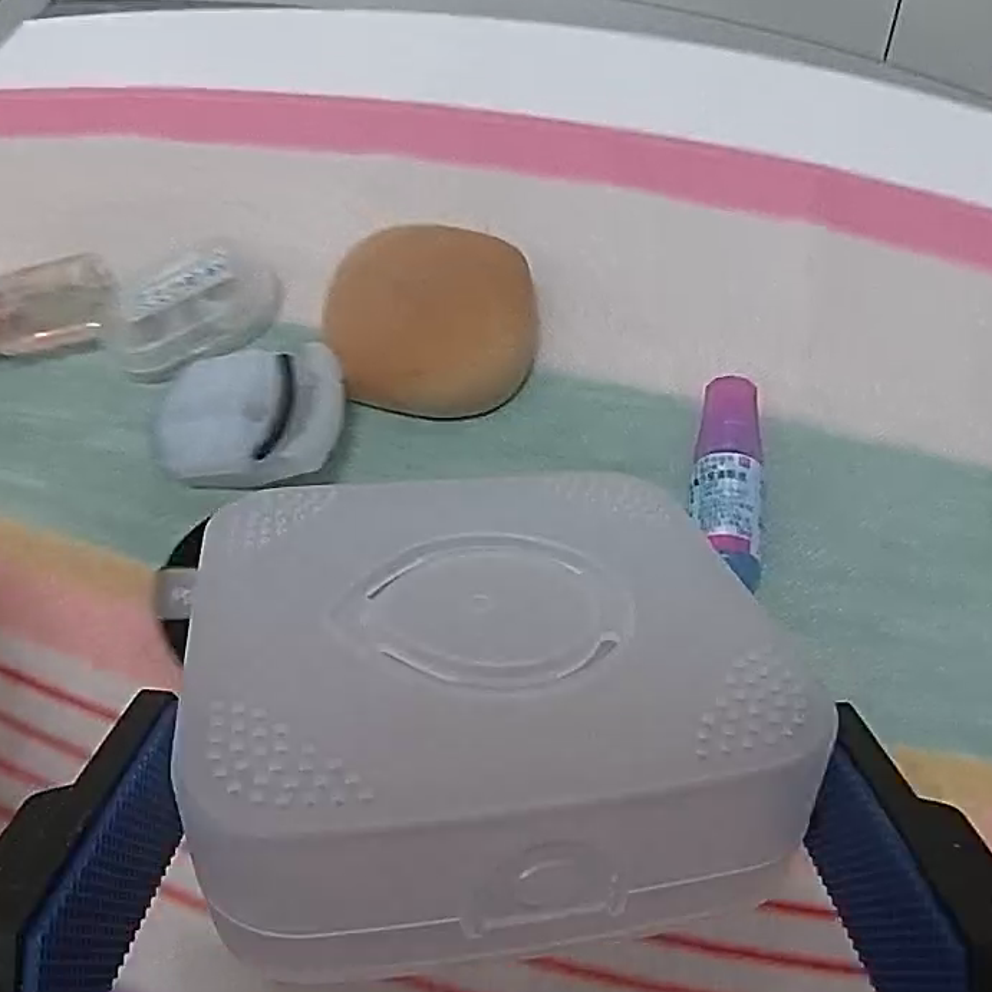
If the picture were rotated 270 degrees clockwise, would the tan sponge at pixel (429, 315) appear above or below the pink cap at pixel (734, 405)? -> below
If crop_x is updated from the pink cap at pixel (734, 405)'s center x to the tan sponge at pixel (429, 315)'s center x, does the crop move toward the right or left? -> left
